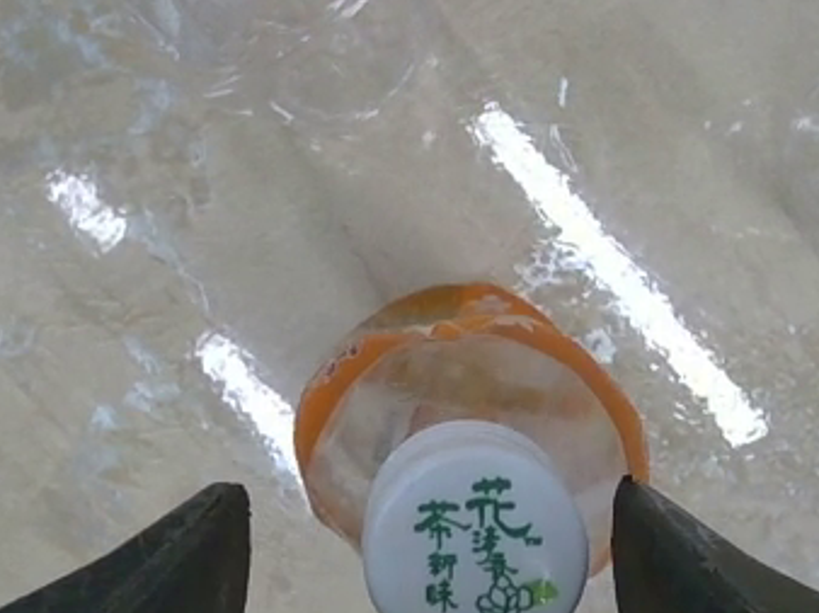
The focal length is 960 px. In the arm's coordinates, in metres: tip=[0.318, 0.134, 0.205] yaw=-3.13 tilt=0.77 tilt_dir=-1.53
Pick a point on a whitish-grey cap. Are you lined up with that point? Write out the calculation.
Whitish-grey cap: at (476, 543)
Going straight down, the gripper lands at: (427, 502)
Gap right in the picture ~ 0.007 m
Gap up in the picture ~ 0.001 m
Picture right, in the arm's axes = (cos(yaw), sin(yaw)) = (cos(-3.13), sin(-3.13)) = (-1.000, -0.012)
Picture up, in the arm's axes = (-sin(yaw), cos(yaw)) = (0.012, -1.000)
Move = gap right * picture right + gap up * picture up = 0.007 * (-1.000, -0.012) + 0.001 * (0.012, -1.000) = (-0.007, -0.001) m
New position = tip + move = (0.318, 0.134) + (-0.007, -0.001) = (0.311, 0.133) m
Distance to move = sqrt((-0.007)**2 + (-0.001)**2) = 0.007 m
Lined up (within 0.02 m)? 0.007 < 0.02, so yes
